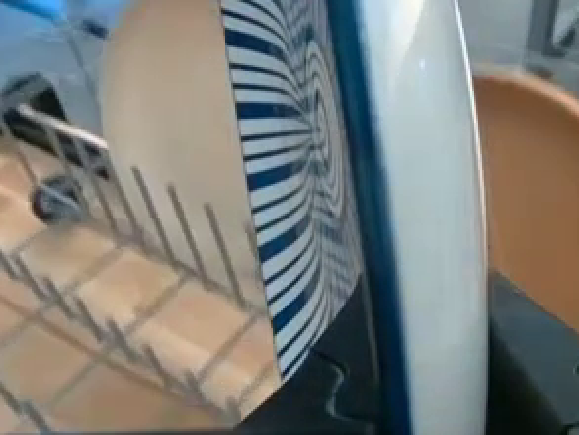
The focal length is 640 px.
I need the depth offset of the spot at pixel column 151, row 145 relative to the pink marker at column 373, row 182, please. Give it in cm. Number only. Pink marker not visible
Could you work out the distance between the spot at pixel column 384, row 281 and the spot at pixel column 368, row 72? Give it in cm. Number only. 2.0
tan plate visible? Yes
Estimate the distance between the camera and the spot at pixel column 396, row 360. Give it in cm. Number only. 6.2
